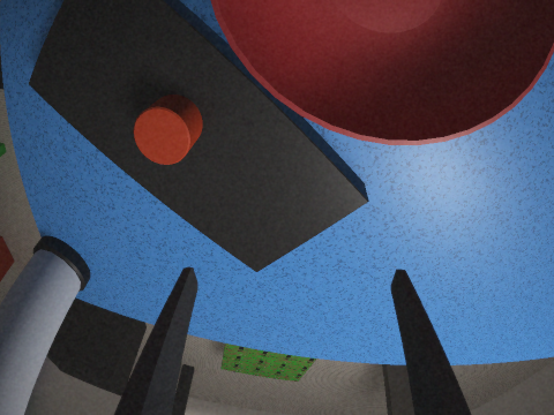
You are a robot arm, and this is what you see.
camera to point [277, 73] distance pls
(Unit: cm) I'd estimate 14.8cm.
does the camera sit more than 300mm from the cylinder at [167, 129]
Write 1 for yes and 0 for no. 0
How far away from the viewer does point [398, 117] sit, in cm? Around 16.0cm.
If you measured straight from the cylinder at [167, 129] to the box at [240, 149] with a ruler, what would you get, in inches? That's roughly 2.0in.
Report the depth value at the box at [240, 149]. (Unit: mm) About 198mm.
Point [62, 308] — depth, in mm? That's 292mm.
